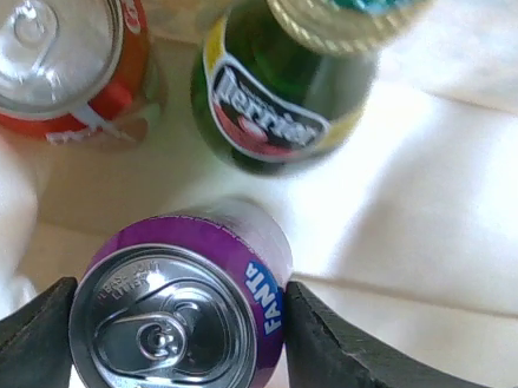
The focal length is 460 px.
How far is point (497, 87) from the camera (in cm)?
21.6
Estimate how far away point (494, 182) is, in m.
0.24
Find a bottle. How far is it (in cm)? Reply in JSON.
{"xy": [247, 83], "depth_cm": 12.2}
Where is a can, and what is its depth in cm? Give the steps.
Position in the image: (176, 315)
Opposite edges: (71, 349), (282, 296)
Size in the image = √((282 − 71)² + (349 − 296)²) = 218 px
Real size ≈ 6.0 cm
Distance = focal length × real size / size in the image = 460 × 6.0 / 218 = 12.7 cm
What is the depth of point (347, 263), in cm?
25.0
